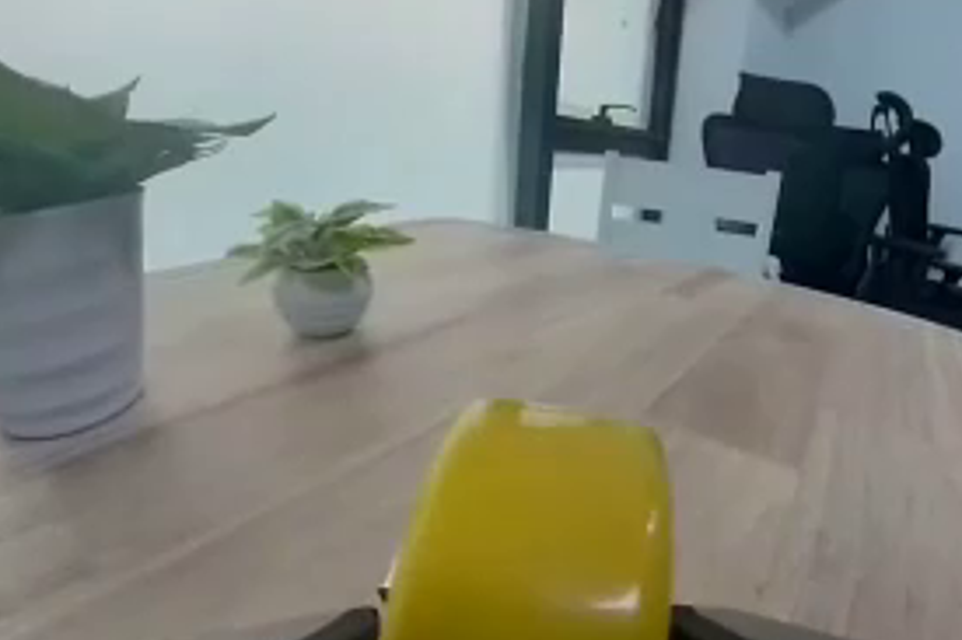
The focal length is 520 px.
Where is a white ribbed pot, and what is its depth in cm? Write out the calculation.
Location: (327, 306)
Opposite edges: (274, 304), (369, 304)
Size in the image = 369 - 274 = 95 px
Physical size ≈ 5.4 cm
Distance = focal length × physical size / size in the image = 520 × 5.4 / 95 = 29.6 cm
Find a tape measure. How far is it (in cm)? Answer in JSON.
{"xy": [526, 624], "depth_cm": 6.3}
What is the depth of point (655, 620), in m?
0.065
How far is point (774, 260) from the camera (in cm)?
140.8
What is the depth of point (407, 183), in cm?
112.0
